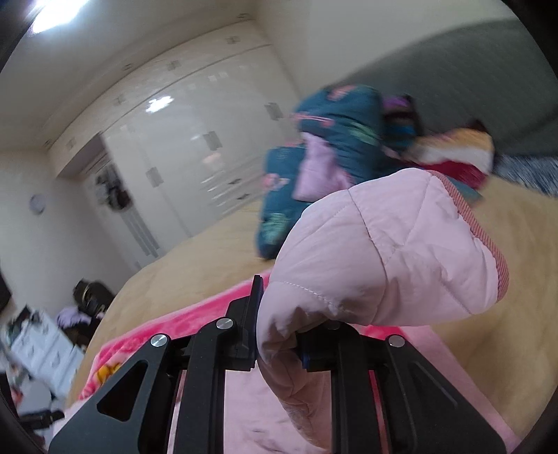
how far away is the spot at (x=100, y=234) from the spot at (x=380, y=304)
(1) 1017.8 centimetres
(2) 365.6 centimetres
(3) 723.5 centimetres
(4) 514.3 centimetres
(2) 365.6 centimetres
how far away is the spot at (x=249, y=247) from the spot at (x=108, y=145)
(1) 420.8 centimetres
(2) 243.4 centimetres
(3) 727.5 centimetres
(2) 243.4 centimetres
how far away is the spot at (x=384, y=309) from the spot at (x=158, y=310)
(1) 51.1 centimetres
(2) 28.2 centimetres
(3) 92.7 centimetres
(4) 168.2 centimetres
(3) 92.7 centimetres
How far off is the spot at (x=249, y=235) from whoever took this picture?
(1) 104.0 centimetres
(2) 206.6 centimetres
(1) 104.0 centimetres
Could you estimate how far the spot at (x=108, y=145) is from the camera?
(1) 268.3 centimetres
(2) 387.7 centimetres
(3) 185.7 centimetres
(3) 185.7 centimetres
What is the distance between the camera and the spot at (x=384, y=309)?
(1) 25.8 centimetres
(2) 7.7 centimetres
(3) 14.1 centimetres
(2) 7.7 centimetres
